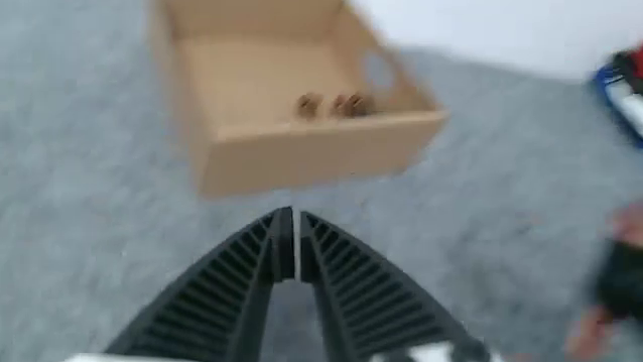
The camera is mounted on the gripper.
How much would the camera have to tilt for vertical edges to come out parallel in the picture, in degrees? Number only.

45

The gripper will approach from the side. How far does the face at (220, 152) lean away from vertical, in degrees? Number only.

3

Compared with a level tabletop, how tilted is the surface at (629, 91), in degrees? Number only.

72

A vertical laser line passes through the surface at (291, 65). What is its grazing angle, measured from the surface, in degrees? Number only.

90

